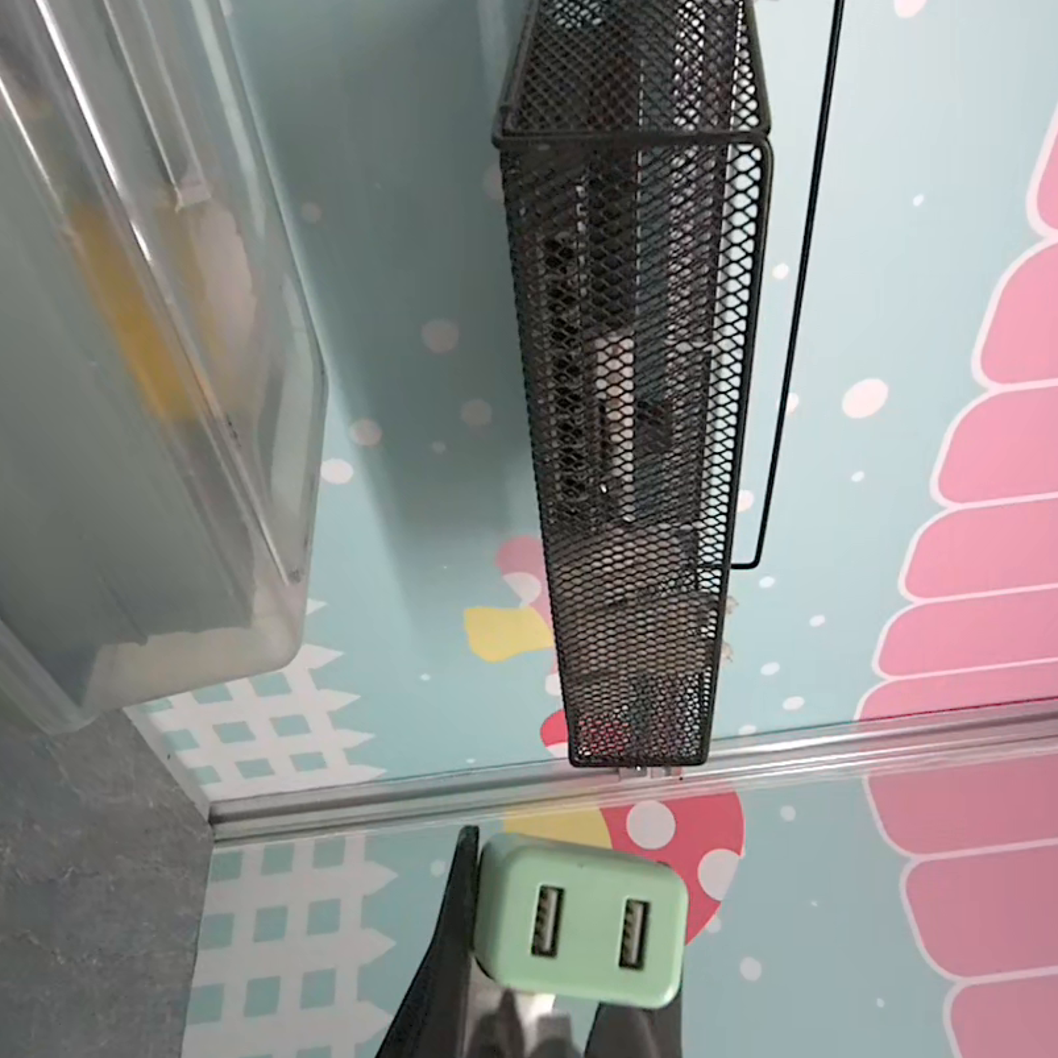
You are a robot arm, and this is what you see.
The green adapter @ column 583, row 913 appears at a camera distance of 7.1 inches.
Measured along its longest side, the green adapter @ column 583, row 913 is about 1.7 inches.
